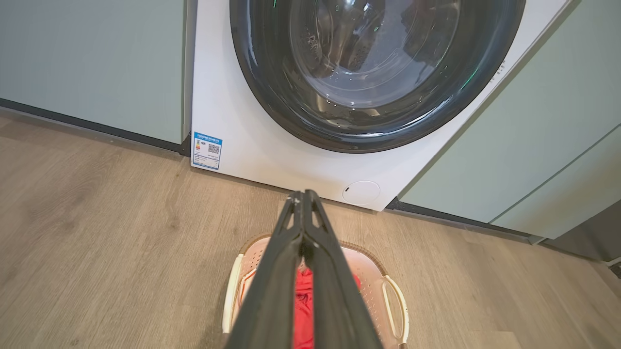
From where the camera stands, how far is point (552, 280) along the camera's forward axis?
0.90m

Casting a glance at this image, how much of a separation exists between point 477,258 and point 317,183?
679 mm

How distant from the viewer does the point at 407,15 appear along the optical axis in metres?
0.42

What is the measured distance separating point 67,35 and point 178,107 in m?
0.23

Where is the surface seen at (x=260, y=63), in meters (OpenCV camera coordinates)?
(-0.090, -0.194, 0.435)

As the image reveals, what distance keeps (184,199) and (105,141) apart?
302 millimetres

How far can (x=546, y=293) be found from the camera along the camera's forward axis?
835mm

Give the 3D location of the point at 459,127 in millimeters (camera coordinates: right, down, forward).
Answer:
(360, -97, 564)

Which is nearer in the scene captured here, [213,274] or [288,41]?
[288,41]

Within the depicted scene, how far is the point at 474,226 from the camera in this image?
3.234 feet

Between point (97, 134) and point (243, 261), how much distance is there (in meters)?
0.61

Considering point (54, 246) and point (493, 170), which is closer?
point (54, 246)

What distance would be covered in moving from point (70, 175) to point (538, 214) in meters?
1.51

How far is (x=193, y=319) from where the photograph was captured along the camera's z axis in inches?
17.02

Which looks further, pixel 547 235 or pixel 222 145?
pixel 547 235

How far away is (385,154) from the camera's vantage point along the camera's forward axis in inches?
24.08

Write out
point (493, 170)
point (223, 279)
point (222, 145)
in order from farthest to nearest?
point (493, 170) > point (222, 145) > point (223, 279)

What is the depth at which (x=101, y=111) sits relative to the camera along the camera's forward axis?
54.3cm

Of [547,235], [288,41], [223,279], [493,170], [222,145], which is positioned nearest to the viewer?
[288,41]

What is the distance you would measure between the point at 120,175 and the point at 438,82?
0.78 m

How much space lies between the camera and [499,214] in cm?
84.9

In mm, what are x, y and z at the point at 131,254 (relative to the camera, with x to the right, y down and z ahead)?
(-367, 179, 475)

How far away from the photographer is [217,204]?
0.63m
